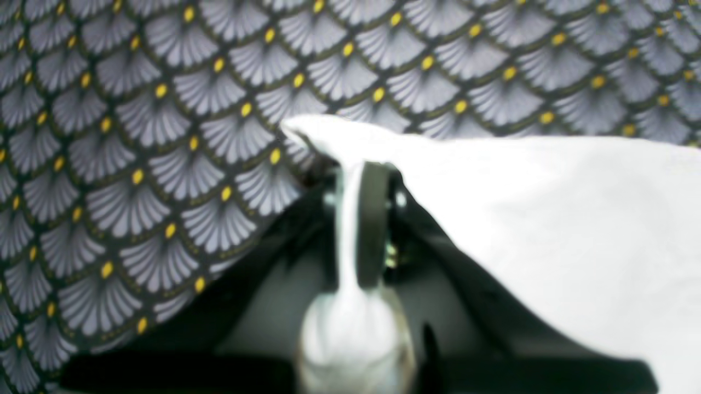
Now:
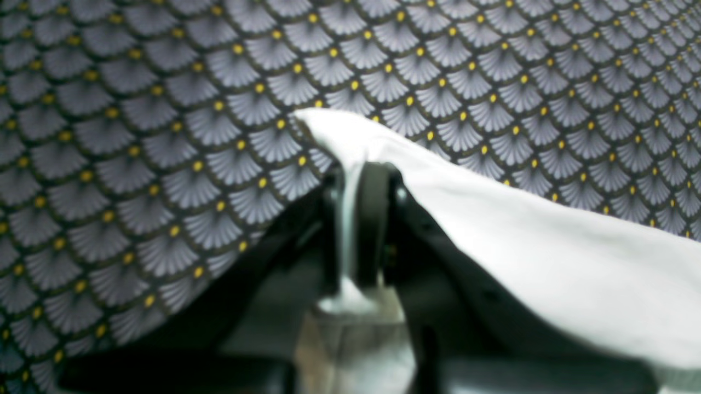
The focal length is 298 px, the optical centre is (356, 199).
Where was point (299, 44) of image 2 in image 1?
[201, 242]
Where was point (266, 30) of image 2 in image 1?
[151, 227]
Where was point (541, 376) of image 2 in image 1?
on the gripper
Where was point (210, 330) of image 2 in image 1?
on the gripper
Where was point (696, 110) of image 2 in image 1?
out of view
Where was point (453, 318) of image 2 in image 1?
on the gripper
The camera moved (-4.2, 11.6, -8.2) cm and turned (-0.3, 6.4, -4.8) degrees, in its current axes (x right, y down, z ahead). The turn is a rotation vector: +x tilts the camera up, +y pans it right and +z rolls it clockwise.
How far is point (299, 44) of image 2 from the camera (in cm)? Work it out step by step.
In image 1: (201, 242)
Lens distortion: small
Corrected for the turn = (201, 242) rotated by (0.3, -6.4, 4.8) degrees = (153, 228)
Shift in y = 228 - 44 = 184 px
Pixels from centre = 228 - 199 = 29 px
Depth = (focal length * move down - pixels from centre * move ahead) / shift = (298 * 11.6 - 29 * (-8.2)) / 184 = (3456.8 - (-237.8)) / 184 = 3694.6 / 184 = 20.1 cm
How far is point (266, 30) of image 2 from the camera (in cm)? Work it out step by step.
In image 1: (151, 227)
Lens distortion: small
Corrected for the turn = (151, 227) rotated by (0.3, -6.4, 4.8) degrees = (96, 208)
Shift in y = 208 - 30 = 178 px
Pixels from centre = 208 - 199 = 9 px
Depth = (focal length * move down - pixels from centre * move ahead) / shift = (298 * 11.6 - 9 * (-8.2)) / 178 = (3456.8 - (-73.8)) / 178 = 3530.6 / 178 = 19.8 cm
